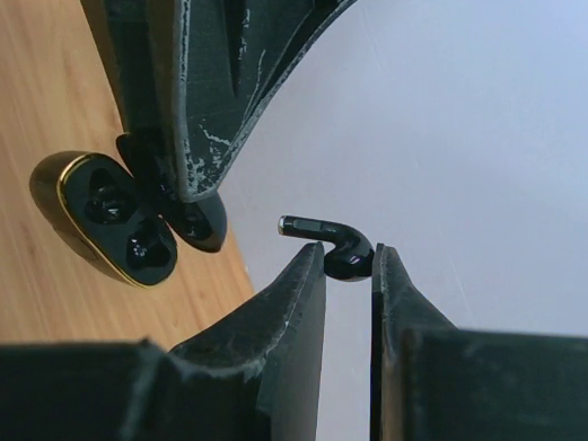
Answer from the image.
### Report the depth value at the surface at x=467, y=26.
0.474 meters

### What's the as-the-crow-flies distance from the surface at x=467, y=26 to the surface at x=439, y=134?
0.115 meters

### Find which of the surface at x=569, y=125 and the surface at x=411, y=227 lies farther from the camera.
The surface at x=411, y=227

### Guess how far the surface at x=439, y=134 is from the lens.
0.497 meters

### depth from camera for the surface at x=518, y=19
0.454 meters

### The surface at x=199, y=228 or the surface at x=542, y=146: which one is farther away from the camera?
The surface at x=542, y=146

